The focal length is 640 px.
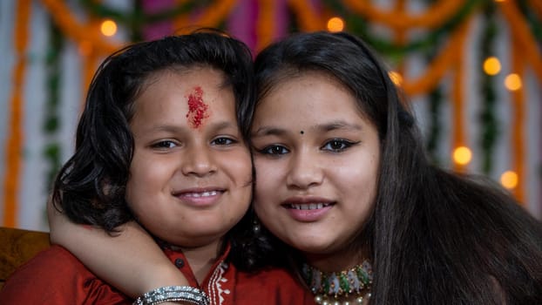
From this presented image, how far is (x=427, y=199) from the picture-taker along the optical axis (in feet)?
5.60

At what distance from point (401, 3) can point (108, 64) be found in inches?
91.8

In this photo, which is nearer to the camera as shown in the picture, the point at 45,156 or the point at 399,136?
the point at 399,136

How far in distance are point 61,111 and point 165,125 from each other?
2254 millimetres

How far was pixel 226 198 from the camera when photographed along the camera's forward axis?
5.10 feet

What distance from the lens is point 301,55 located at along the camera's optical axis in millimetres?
1688

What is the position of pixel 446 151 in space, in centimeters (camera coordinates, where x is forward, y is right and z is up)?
(369, 101, 1)

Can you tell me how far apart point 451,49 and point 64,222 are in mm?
2656

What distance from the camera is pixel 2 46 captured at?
11.8 feet

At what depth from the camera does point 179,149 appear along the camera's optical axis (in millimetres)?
1537

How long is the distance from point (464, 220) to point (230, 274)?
0.63 metres

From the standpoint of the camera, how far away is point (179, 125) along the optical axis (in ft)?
4.98

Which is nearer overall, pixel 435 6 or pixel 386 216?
pixel 386 216

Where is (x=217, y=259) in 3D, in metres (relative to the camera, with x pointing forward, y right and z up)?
(1.69, -0.14, -0.28)

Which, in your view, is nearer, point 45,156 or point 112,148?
point 112,148

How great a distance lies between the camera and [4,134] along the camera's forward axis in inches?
139

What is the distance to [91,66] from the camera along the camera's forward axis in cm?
357

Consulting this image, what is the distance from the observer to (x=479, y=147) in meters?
3.66

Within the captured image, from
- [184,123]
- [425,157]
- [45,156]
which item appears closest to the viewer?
[184,123]

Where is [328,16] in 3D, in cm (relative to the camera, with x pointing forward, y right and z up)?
(361, 32, 76)

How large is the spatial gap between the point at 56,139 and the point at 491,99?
2456 mm

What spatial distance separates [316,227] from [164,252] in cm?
39

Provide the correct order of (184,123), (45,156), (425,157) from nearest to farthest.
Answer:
(184,123) → (425,157) → (45,156)
